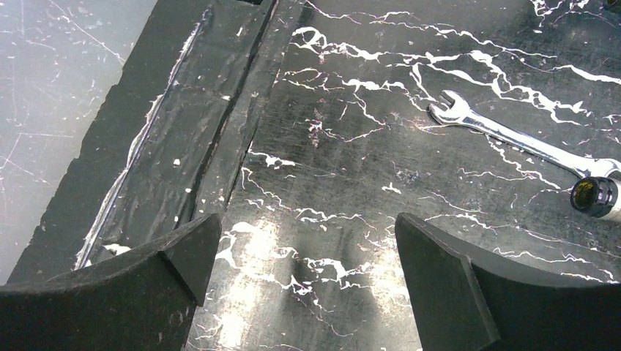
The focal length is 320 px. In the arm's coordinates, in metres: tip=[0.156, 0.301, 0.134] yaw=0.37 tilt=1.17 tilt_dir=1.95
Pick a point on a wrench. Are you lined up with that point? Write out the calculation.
Wrench: at (585, 167)
Going straight down, the gripper lands at: (311, 243)
Offset right in the picture ≈ 0.234 m
Offset up in the picture ≈ 0.059 m
Picture right, in the arm's axes = (cos(yaw), sin(yaw)) = (cos(0.37), sin(0.37)) = (0.932, 0.362)
Picture up, in the arm's axes = (-sin(yaw), cos(yaw)) = (-0.362, 0.932)
Move = offset right * picture right + offset up * picture up = 0.234 * (0.932, 0.362) + 0.059 * (-0.362, 0.932) = (0.197, 0.140) m
Goal = tip + move = (0.156, 0.301) + (0.197, 0.140) = (0.353, 0.441) m
Length of the move = sqrt(0.197^2 + 0.140^2) = 0.242 m
Lined up (within 0.02 m)? 0.242 >= 0.02, so no
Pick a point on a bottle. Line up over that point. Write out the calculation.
Bottle: at (596, 201)
Going straight down, the gripper lands at: (311, 243)
Offset right in the picture ≈ 0.193 m
Offset up in the picture ≈ 0.020 m
Picture right, in the arm's axes = (cos(yaw), sin(yaw)) = (cos(0.37), sin(0.37)) = (0.932, 0.362)
Picture up, in the arm's axes = (-sin(yaw), cos(yaw)) = (-0.362, 0.932)
Move = offset right * picture right + offset up * picture up = 0.193 * (0.932, 0.362) + 0.020 * (-0.362, 0.932) = (0.173, 0.089) m
Goal = tip + move = (0.156, 0.301) + (0.173, 0.089) = (0.329, 0.390) m
Length of the move = sqrt(0.173^2 + 0.089^2) = 0.195 m
Lined up before moving (within 0.02 m)? 0.195 >= 0.02, so no
